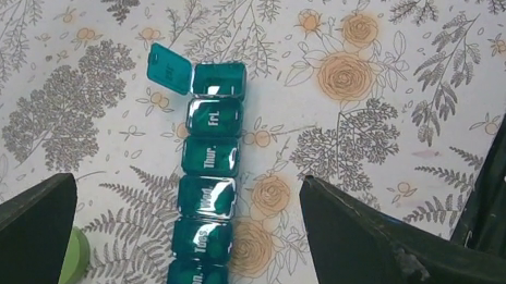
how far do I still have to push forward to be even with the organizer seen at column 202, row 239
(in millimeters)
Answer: Approximately 45 millimeters.
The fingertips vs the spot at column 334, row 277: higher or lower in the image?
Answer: In the image, the fingertips appear higher than the spot at column 334, row 277.
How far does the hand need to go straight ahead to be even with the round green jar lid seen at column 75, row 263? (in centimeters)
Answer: About 4.0 centimeters.
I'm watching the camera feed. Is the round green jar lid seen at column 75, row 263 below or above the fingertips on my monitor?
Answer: The round green jar lid seen at column 75, row 263 appears below the fingertips in the image.
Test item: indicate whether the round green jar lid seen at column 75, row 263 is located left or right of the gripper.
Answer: I'd say left.
